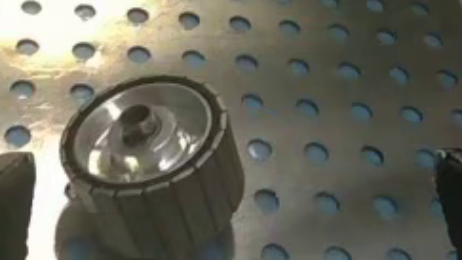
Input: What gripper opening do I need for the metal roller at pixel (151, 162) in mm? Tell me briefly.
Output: Best guess: 34 millimetres.
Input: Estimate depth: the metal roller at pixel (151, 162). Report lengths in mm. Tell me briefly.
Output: Somewhere near 150 millimetres.
